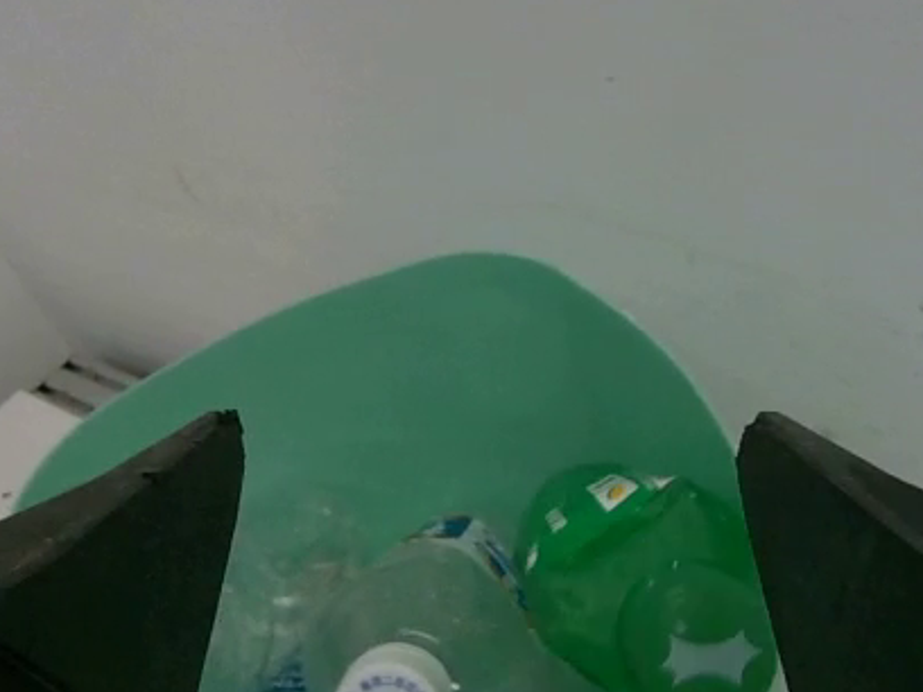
Along the gripper's forward direction, how far do the fingertips have left to the green bottle in inches? -> Ignoring sideways offset, the green bottle is ahead of the fingertips along the gripper's axis by 1.1 in.
Side offset from my fingertips to the green bottle in inches? -> To line the gripper up with the green bottle, it needs to move 1.3 in to the right.
How far forward, along the gripper's axis, is the bin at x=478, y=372 from the tips of the jaws in inches? -> Moving straight along its axis, the tool tip reaches the level of the bin after 5.1 in.
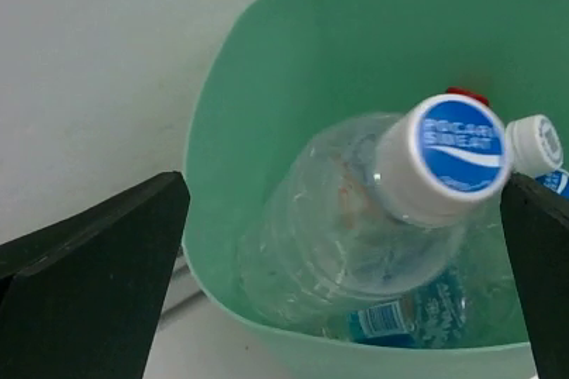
Along the gripper's forward direction, how far do the fingertips have left to the bin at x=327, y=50 in inches? -> Ignoring sideways offset, the bin is ahead of the fingertips along the gripper's axis by 7.2 in.
Side offset from my fingertips to the bin in inches? -> To line the gripper up with the bin, it needs to move 0.6 in to the left.
